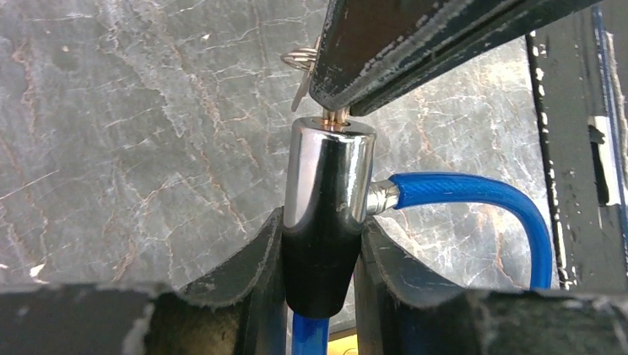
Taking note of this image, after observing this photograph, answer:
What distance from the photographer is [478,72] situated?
251 millimetres

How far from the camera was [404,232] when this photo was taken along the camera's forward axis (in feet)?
0.793

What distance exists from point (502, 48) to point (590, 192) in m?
0.130

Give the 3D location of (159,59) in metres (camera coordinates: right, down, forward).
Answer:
(-0.090, -0.069, 0.213)

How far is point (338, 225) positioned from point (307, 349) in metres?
0.049

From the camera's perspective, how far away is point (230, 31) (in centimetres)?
22.0

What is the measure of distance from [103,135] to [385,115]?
169mm

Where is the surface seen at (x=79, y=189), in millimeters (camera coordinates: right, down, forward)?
(-130, 6, 206)

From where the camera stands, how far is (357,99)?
91mm

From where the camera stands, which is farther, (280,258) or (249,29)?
(249,29)

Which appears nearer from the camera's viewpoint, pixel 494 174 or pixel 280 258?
pixel 280 258

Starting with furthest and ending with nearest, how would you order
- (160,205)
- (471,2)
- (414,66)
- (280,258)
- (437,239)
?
(437,239)
(160,205)
(280,258)
(414,66)
(471,2)

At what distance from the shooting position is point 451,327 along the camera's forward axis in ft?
0.128

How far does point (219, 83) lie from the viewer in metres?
0.219

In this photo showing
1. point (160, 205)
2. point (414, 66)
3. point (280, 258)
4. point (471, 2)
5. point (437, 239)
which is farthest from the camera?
point (437, 239)

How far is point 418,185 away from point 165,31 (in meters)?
0.175

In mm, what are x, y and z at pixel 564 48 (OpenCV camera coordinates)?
(189, -98, 265)

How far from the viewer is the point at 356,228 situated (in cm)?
10.9

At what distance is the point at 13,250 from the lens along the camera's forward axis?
200mm

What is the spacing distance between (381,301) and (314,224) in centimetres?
4.1

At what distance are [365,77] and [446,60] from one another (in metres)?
0.018

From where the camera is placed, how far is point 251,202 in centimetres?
22.3

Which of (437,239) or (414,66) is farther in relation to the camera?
(437,239)
